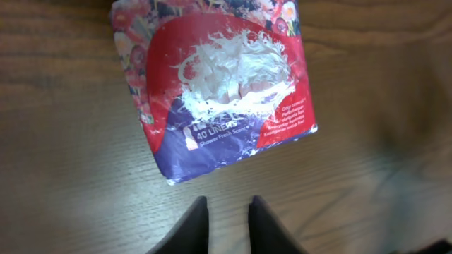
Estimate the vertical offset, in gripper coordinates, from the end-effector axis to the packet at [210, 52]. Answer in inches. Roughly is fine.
up by 2 inches
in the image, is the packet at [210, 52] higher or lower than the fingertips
higher
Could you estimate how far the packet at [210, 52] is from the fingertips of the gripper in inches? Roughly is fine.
3 inches
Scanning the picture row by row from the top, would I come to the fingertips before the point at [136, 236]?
yes
